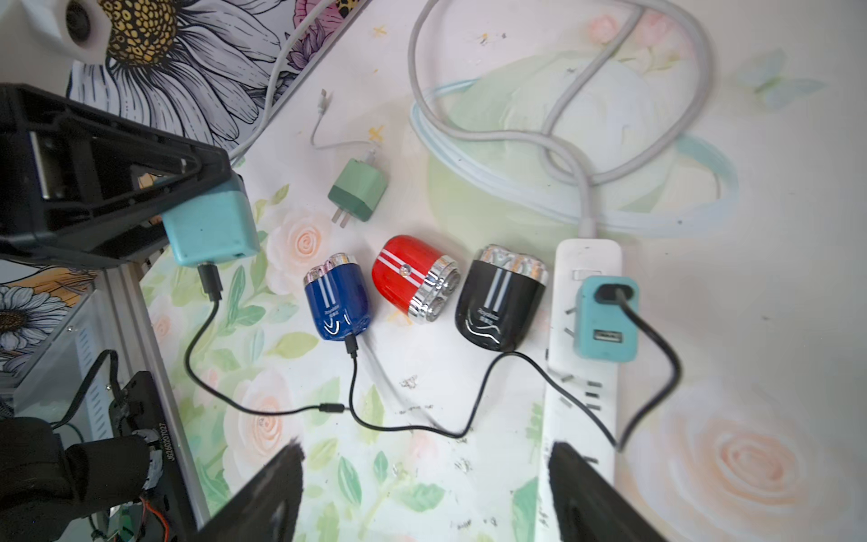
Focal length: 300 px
1. Approach-axis distance from fingertips to the teal adapter at pixel (605,319), please. [inches] A rough figure will do. Don't use digits.
Three inches
2. Approach-axis distance from fingertips to the green adapter at pixel (358,197), please. [inches] A rough figure will do. Don't use digits.
Nine inches
3. Approach-axis distance from fingertips to the white power strip at pixel (582,385), please. [inches] A rough figure will do. Don't use digits.
Three inches
4. In the gripper frame, what is the left/right and up/down move toward the green adapter at pixel (358,197) (inches)? A rough figure will do. Don't use digits.
Left three inches and up one inch
5. Determine whether the gripper is lined up with the teal adapter at pixel (605,319) to a tolerance of 1.9 inches.
No
6. is it lined up with the white power strip at pixel (582,385) within 2 inches or not
No
